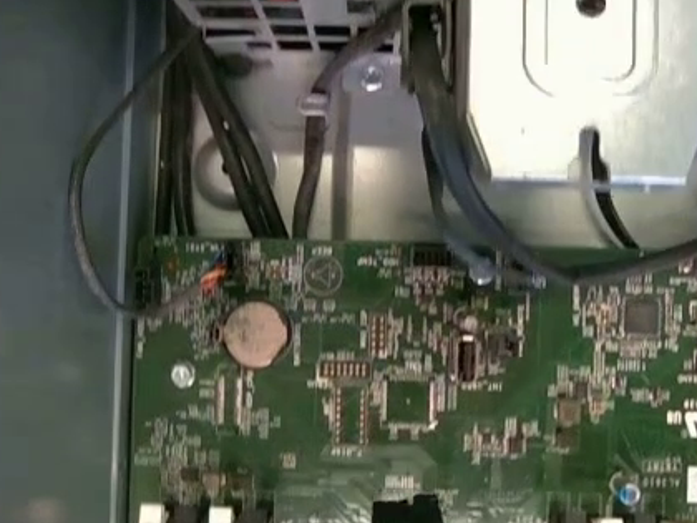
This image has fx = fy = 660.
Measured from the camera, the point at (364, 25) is 19 centimeters away.
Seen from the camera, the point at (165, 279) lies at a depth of 21 centimeters.
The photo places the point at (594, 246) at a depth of 22 centimeters.
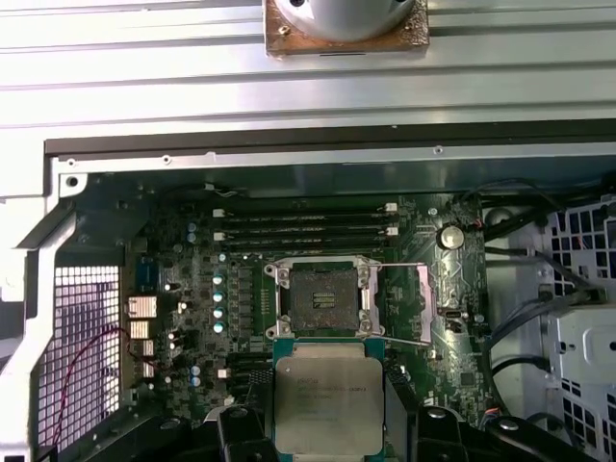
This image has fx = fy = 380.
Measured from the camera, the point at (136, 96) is 37 centimeters away.
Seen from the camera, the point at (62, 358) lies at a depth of 23 centimeters.
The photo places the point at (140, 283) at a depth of 33 centimeters.
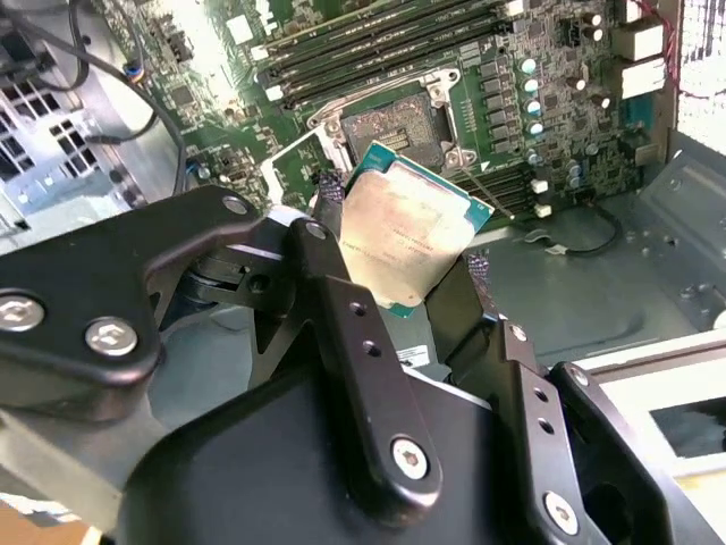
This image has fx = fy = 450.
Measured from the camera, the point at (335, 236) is 11 centimeters away.
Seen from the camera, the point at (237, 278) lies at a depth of 10 centimeters.
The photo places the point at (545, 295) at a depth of 28 centimeters.
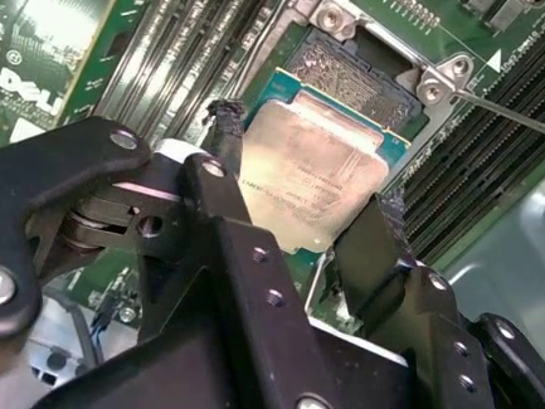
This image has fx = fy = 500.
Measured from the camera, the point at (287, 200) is 15 centimeters away.
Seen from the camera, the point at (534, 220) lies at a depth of 21 centimeters.
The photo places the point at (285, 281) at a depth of 8 centimeters.
